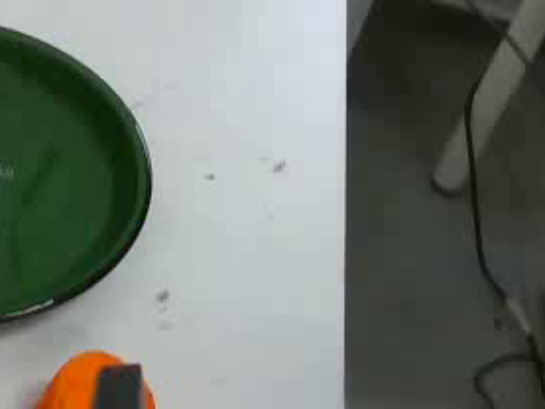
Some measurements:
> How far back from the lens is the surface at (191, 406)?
62.1 cm from the camera.
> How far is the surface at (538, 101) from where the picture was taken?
I'd say 180.3 cm.
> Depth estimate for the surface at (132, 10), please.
Maybe 81.1 cm.
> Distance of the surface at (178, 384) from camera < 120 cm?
yes
